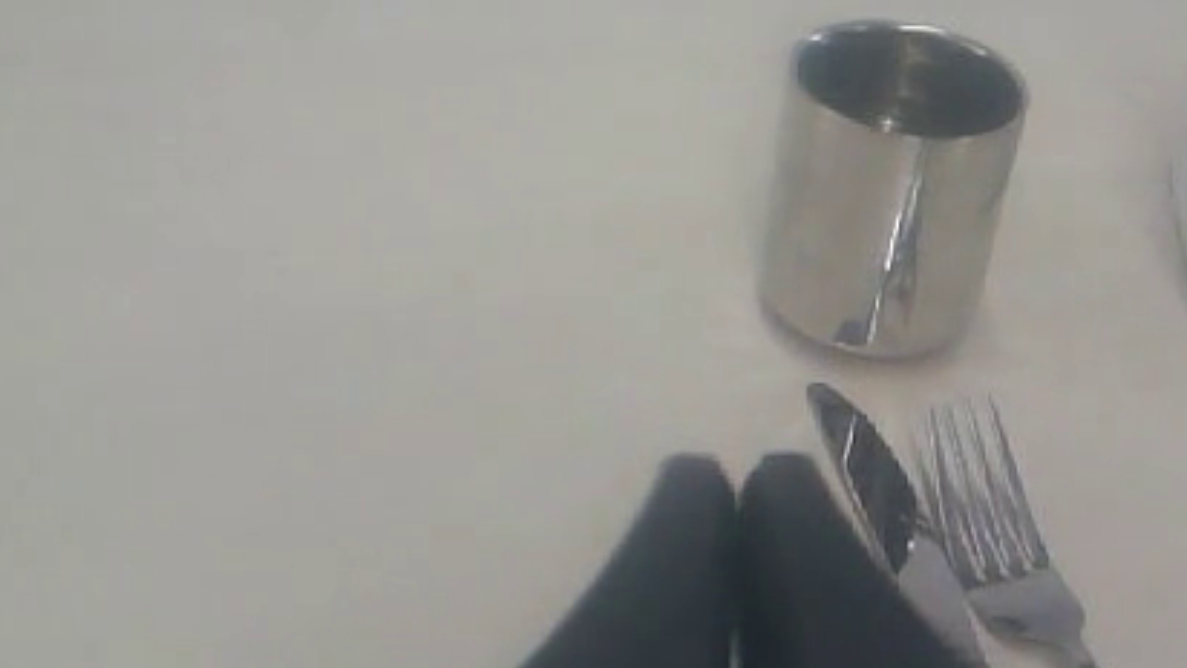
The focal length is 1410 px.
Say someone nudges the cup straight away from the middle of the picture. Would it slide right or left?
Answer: right
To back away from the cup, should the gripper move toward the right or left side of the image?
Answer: left
